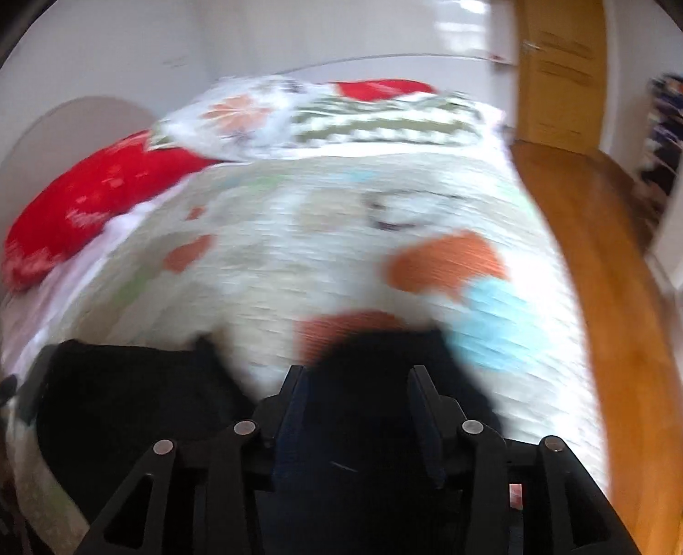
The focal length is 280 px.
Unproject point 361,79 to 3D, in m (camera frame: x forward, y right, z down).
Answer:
(1.664, 0.123, -1.426)

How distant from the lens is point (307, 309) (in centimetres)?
25.0

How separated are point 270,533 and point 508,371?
7.84 inches

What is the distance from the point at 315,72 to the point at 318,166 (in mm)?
1791

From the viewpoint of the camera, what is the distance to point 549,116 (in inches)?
68.19

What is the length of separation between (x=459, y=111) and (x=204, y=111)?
2.044 feet

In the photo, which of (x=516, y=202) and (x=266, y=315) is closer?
(x=266, y=315)

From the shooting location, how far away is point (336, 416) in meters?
0.171

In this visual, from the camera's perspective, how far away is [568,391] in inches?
6.18

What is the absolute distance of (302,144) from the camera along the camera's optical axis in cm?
59.9

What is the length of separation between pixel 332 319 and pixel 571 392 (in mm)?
214

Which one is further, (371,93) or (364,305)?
(371,93)

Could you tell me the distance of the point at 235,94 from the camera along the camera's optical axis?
25.35 inches

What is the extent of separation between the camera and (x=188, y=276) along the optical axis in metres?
0.334

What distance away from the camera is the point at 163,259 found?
387mm

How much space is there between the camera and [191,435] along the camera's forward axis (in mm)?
161

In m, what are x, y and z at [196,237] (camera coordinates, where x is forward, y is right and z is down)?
(0.410, -0.233, -0.068)

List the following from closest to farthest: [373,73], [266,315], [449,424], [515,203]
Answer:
1. [449,424]
2. [266,315]
3. [515,203]
4. [373,73]

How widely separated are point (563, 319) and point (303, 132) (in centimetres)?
59.8

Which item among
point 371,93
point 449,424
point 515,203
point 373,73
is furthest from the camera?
point 373,73

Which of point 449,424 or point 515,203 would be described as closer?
point 449,424

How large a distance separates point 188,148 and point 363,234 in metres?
0.632

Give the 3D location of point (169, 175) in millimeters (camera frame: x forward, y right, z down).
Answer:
(664, -491, -299)
